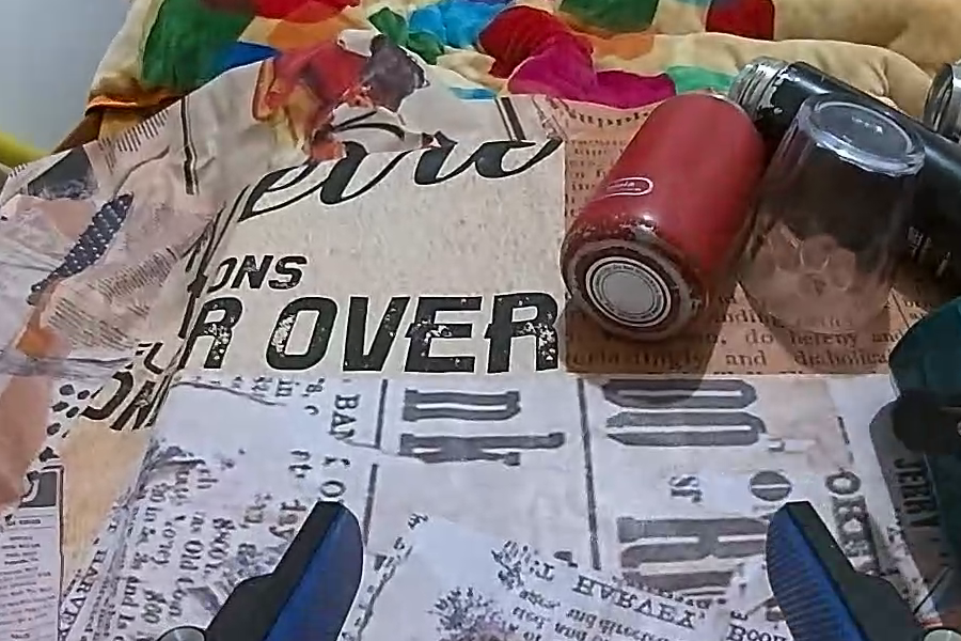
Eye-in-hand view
**Suppose the lens faces south horizontally: is the red bottle at pixel x=656, y=239 more to the west or east of the image centre?**
west

**Say the red bottle at pixel x=656, y=239 is blown rightward. Does it drift toward the edge or the middle of the image?**
the edge

